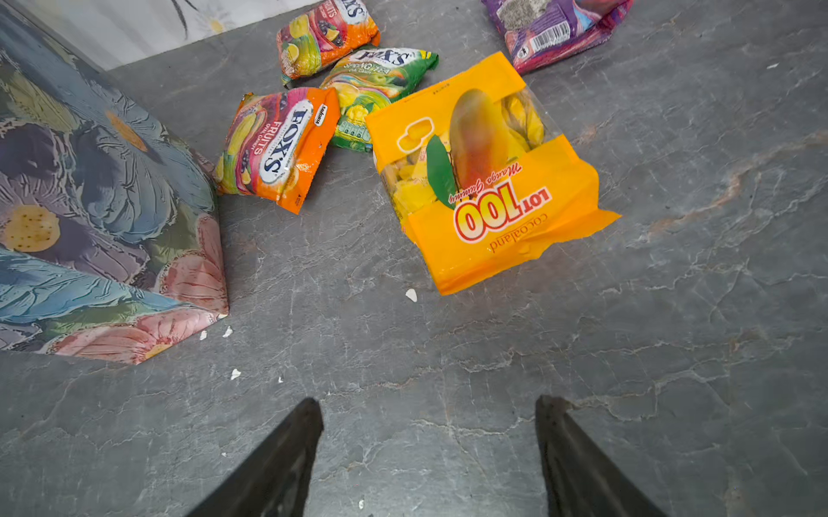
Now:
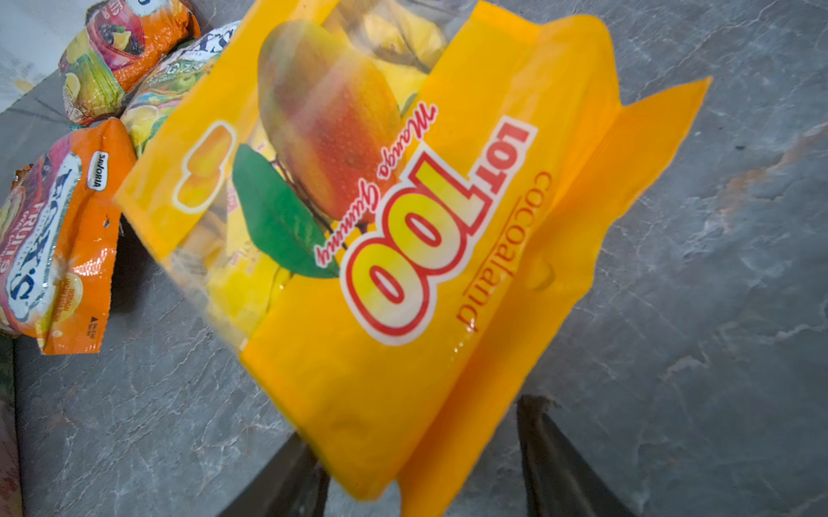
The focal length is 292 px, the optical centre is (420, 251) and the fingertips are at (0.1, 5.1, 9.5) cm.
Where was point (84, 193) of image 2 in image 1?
[311, 125]
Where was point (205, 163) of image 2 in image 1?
[415, 133]
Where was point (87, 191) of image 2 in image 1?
[312, 124]
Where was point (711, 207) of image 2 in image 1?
[645, 229]
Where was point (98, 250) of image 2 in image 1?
[311, 159]
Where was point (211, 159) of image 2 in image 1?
[418, 132]
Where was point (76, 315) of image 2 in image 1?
[293, 190]
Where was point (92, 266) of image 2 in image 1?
[305, 167]
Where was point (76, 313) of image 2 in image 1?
[293, 189]
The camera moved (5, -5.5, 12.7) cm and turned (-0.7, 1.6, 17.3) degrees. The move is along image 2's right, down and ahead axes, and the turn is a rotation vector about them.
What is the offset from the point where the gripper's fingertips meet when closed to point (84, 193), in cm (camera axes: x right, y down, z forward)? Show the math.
Match in image 1: (311, 125)
Lens distortion: small
Without the rotation = (311, 125) rotated by (0.7, -1.6, -17.3) degrees = (267, 159)
Parallax in x = 267 - 84 = 183 px
Pixels from centre = 267 - 420 = -153 px
Depth = (focal length * move right - pixels from centre * move ahead) / parallax = (292 * 5 - (-153) * 12.7) / 183 = (1460 - (-1943.1)) / 183 = 3403.1 / 183 = 18.6 cm
Right of the camera ~ -21.5 cm
Down from the camera ~ -3.4 cm
Offset = (right, down, depth) - fingertips = (-21.5, -3.4, 18.6) - (0.1, 5.1, 9.5) = (-21.6, -8.5, 9.1) cm
Between the fingers? no
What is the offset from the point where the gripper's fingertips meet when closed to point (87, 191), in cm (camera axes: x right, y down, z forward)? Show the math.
Match in image 1: (312, 124)
Lens distortion: small
Without the rotation = (312, 124) rotated by (0.7, -1.6, -17.3) degrees = (268, 158)
Parallax in x = 268 - 87 = 181 px
Pixels from centre = 268 - 420 = -152 px
Depth = (focal length * move right - pixels from centre * move ahead) / parallax = (292 * 5 - (-152) * 12.7) / 181 = (1460 - (-1930.4)) / 181 = 3390.4 / 181 = 18.7 cm
Right of the camera ~ -21.5 cm
Down from the camera ~ -3.5 cm
Offset = (right, down, depth) - fingertips = (-21.5, -3.5, 18.7) - (0.1, 5.1, 9.5) = (-21.6, -8.6, 9.2) cm
Between the fingers? no
